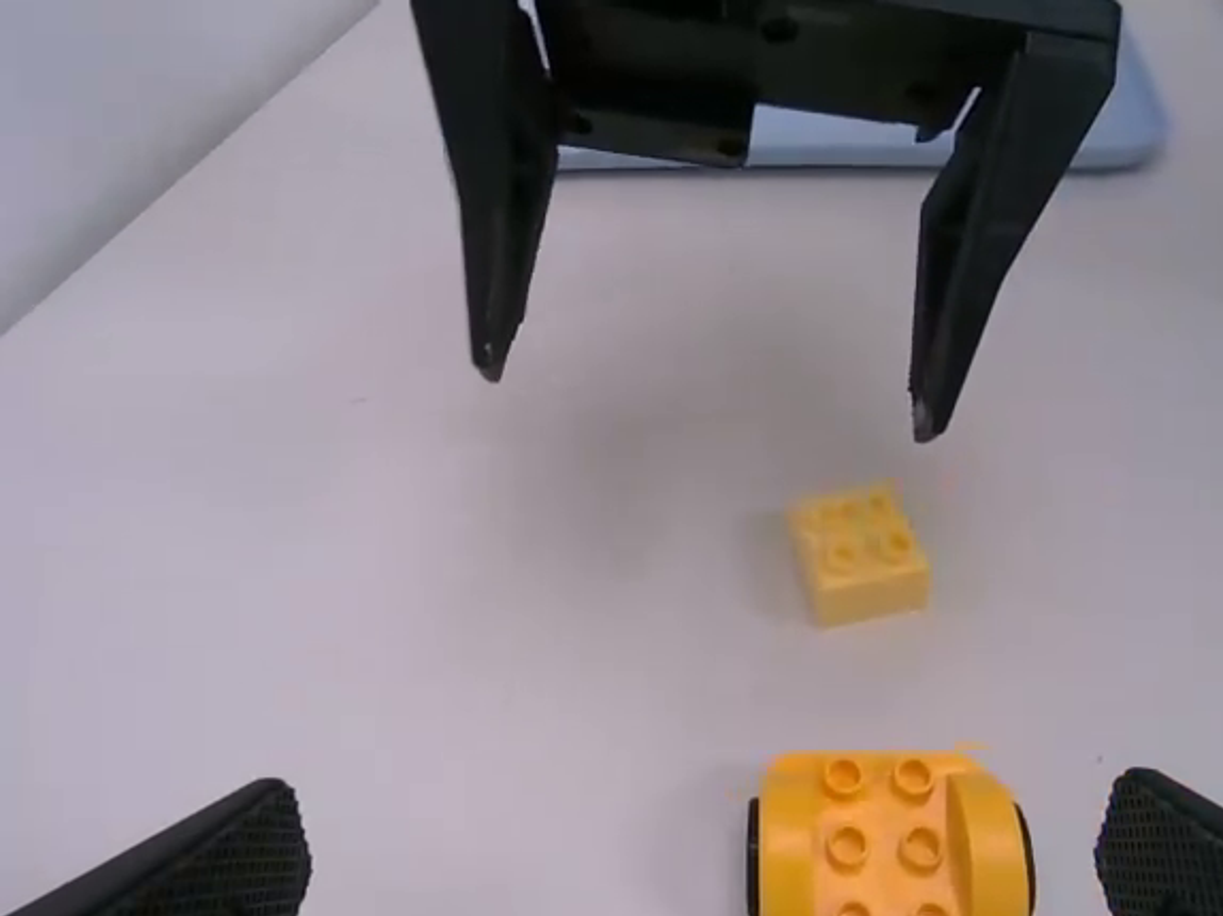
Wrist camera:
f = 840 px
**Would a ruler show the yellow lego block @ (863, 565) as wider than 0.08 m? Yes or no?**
no

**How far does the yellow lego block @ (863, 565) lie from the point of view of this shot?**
about 238 mm

